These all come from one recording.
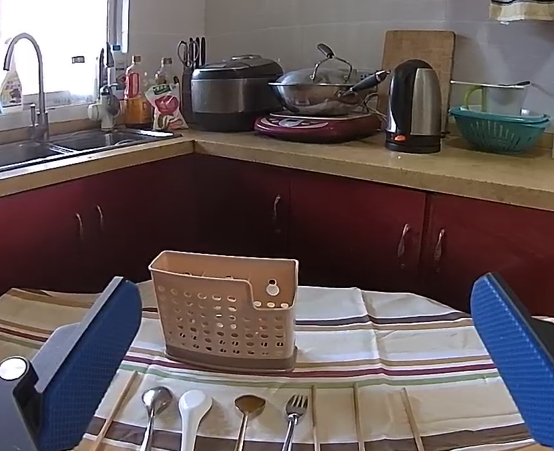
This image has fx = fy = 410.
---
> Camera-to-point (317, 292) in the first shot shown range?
76 centimetres
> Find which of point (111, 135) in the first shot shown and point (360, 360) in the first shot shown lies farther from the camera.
Point (111, 135) in the first shot shown
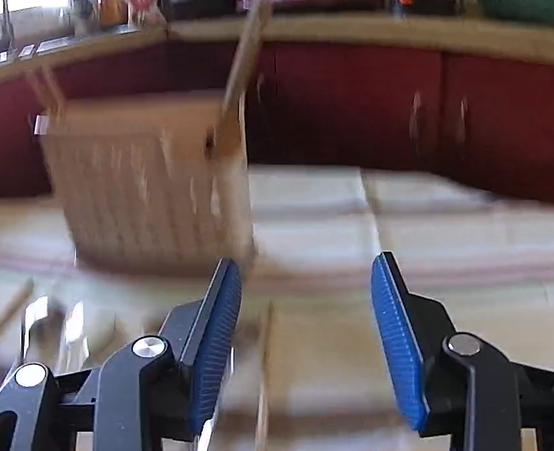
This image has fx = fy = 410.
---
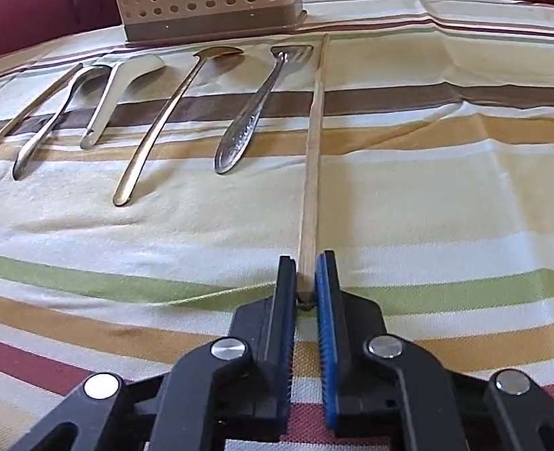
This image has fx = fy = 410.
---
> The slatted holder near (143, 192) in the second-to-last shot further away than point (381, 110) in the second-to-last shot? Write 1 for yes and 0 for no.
0
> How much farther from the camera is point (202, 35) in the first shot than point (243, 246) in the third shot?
169 centimetres
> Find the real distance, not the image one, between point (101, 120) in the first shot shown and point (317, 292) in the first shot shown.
113 centimetres
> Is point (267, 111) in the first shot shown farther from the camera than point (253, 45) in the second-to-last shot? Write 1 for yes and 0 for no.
1
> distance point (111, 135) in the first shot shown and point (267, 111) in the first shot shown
59 centimetres
